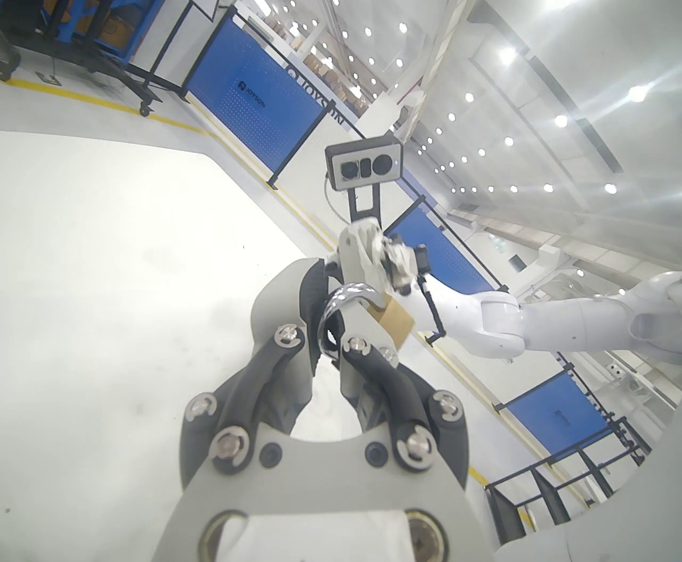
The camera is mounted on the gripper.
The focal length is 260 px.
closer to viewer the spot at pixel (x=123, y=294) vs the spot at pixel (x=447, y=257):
The spot at pixel (x=123, y=294)
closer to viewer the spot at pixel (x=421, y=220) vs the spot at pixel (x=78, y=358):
The spot at pixel (x=78, y=358)
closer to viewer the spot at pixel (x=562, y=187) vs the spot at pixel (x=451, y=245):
The spot at pixel (x=451, y=245)
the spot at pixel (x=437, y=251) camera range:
3.01 m
